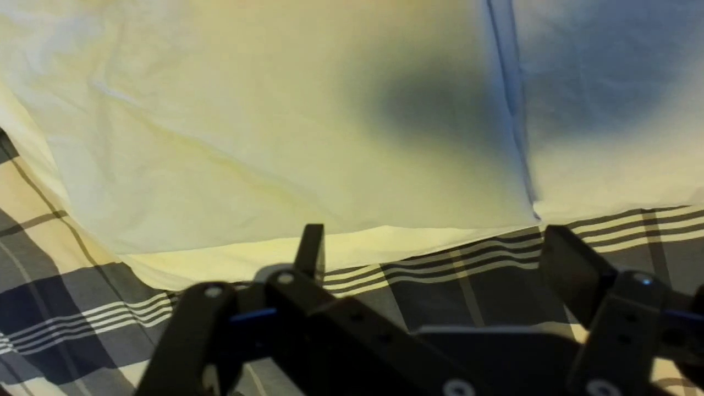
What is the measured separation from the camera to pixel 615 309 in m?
0.094

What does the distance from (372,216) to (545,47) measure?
143mm

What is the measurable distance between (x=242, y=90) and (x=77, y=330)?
0.527 m

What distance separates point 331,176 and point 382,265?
0.533 ft

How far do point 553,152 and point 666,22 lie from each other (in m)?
0.076

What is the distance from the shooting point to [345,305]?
0.314 ft

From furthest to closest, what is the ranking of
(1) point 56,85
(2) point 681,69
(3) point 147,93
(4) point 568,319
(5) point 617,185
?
(4) point 568,319 → (1) point 56,85 → (3) point 147,93 → (5) point 617,185 → (2) point 681,69

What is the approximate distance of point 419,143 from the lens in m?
0.240

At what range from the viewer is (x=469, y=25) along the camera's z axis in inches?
7.92

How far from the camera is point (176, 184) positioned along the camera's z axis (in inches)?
12.44

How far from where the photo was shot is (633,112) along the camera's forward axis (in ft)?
0.688

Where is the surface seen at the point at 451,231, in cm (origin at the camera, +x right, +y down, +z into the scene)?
(7.3, 2.4, 30.7)

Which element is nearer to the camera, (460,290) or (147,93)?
(147,93)

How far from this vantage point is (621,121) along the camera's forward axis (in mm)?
214

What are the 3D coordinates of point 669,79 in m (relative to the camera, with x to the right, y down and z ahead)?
(0.155, -0.059, 0.199)

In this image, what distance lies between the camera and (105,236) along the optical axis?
362mm

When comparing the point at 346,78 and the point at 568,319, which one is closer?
the point at 346,78
